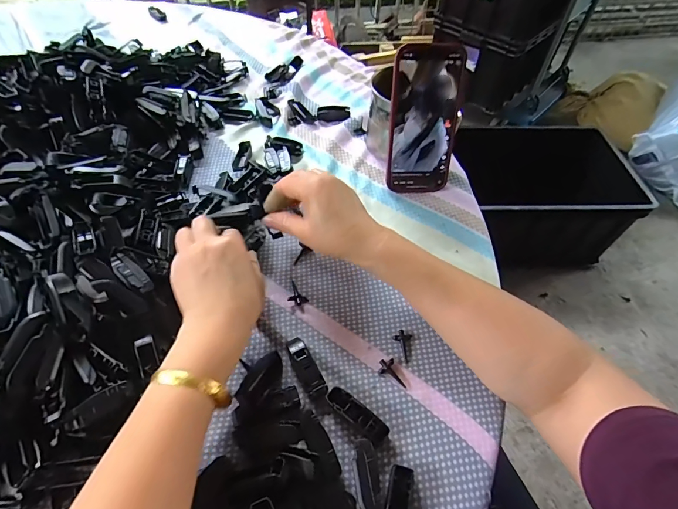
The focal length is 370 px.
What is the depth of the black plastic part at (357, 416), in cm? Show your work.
Edge pixels: (329, 390), (384, 439)
True size parallel to the image plane ≈ 6.0 cm
Size in the image = √((384 − 329)² + (439 − 390)²) = 74 px
Distance from the camera = focal length × true size / size in the image = 370 × 6.0 / 74 = 30.0 cm
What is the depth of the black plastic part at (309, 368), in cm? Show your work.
Edge pixels: (290, 340), (320, 397)
True size parallel to the image plane ≈ 5.6 cm
Size in the image = √((320 − 290)² + (397 − 340)²) = 64 px
Distance from the camera = focal length × true size / size in the image = 370 × 5.6 / 64 = 32.4 cm
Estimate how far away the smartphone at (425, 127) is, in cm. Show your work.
Edge pixels: (430, 43), (420, 192)
True size parallel to the image plane ≈ 17.1 cm
Size in the image = √((430 − 420)² + (192 − 43)²) = 149 px
Distance from the camera = focal length × true size / size in the image = 370 × 17.1 / 149 = 42.5 cm
